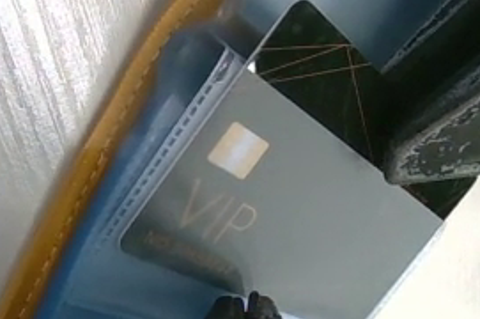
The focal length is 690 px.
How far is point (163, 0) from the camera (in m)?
0.121
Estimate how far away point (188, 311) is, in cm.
14.0
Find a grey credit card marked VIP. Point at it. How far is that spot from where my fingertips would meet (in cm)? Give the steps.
Where the fingertips would meet: at (245, 313), depth ≈ 14.9 cm
Grey credit card marked VIP: at (270, 206), depth ≈ 13.9 cm
Forward = object depth − fingertip depth = 13.9 − 14.9 = -1.0 cm
Right of the fingertips ≈ 0.5 cm
Down from the fingertips ≈ -2.3 cm
Total distance = √(forward² + right² + down²) = √((-1.0)² + 0.5² + (-2.3)²) = 2.6 cm
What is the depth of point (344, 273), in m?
0.161
